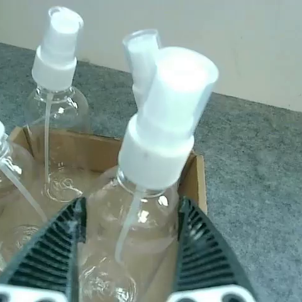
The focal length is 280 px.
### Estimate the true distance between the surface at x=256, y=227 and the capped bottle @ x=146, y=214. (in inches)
Close to 6.4 inches.

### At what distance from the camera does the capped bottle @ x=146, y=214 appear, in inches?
The camera is 4.1 inches from the capped bottle @ x=146, y=214.

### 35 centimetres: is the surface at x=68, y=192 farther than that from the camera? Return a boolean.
False

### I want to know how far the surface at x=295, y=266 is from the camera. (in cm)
Estimated at 21.6 centimetres.

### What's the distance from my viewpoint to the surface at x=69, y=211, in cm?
It's about 10.5 centimetres away.

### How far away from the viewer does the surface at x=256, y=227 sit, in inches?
9.3 inches, roughly.

